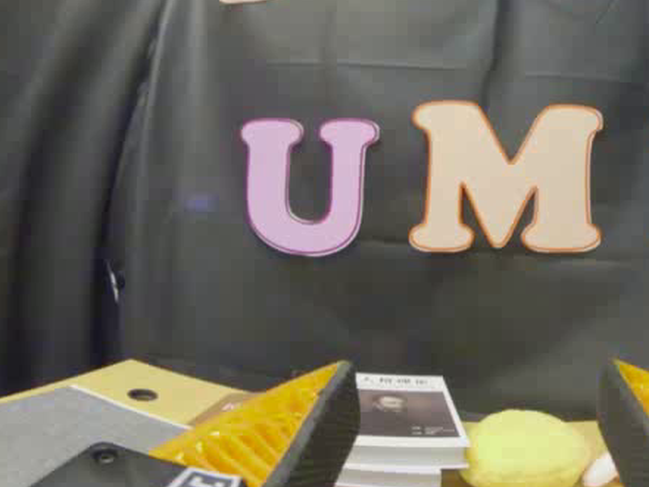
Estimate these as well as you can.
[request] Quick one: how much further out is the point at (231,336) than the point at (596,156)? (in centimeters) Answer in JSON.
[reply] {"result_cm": 27.8}
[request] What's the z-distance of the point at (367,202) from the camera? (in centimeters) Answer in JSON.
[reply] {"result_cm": 98.2}
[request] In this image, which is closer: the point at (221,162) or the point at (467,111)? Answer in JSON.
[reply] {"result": "point at (467,111)"}
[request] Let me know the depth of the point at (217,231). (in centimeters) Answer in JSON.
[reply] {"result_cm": 109.1}
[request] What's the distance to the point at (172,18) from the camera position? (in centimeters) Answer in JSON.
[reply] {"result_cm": 110.8}
